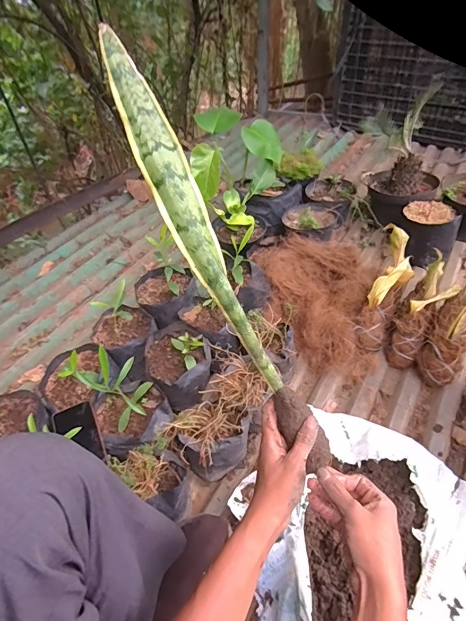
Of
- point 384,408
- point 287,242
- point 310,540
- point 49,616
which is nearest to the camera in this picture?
point 49,616

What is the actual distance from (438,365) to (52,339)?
99.3 centimetres

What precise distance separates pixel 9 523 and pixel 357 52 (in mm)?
2094

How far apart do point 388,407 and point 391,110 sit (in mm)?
1449

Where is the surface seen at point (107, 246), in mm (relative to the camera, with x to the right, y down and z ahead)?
(-459, -234, 1362)

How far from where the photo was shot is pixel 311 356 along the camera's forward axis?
0.90 metres

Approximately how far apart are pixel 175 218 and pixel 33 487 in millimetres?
287

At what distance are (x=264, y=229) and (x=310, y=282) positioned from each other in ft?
0.82

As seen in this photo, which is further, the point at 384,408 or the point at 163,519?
the point at 384,408

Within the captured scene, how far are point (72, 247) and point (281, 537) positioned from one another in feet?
3.83

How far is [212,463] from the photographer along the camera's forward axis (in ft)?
2.26

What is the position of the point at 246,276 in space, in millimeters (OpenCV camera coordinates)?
(37, -93, 1013)

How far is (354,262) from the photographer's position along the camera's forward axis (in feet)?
3.30

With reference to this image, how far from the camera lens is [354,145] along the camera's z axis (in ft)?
5.81

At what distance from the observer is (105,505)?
1.092 ft

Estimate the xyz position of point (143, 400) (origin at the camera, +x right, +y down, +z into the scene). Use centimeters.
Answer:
(-18.4, 18.6, 76.6)

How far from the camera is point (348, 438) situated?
750 millimetres

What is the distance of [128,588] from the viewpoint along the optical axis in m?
0.38

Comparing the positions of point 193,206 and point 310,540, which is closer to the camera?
point 193,206

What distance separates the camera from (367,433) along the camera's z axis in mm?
745

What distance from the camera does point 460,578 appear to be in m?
0.58

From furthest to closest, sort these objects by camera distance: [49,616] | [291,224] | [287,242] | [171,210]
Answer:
[291,224], [287,242], [171,210], [49,616]

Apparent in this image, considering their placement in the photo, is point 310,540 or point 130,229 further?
point 130,229
